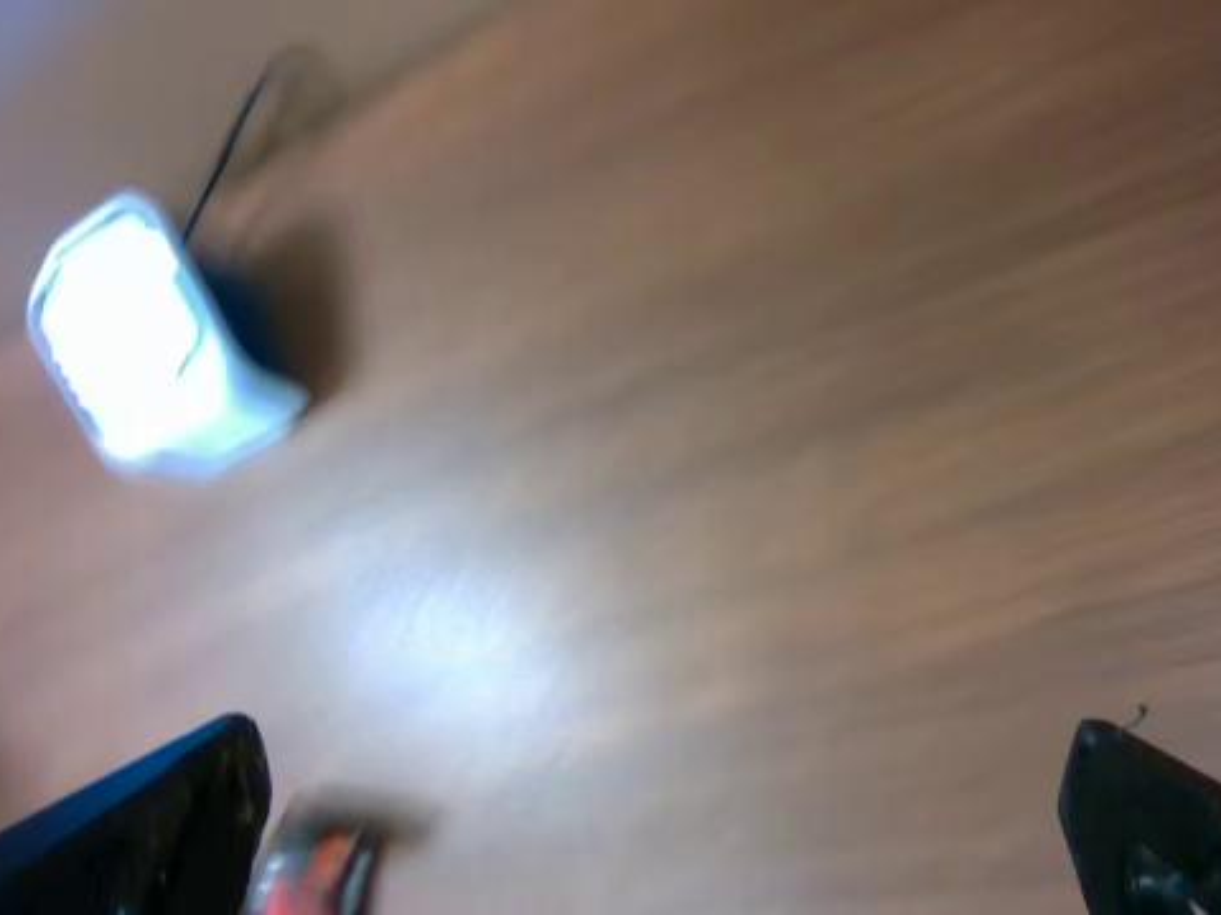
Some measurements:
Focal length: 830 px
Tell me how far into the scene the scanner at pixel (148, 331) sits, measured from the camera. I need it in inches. 16.8
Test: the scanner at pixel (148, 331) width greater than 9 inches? Nope.
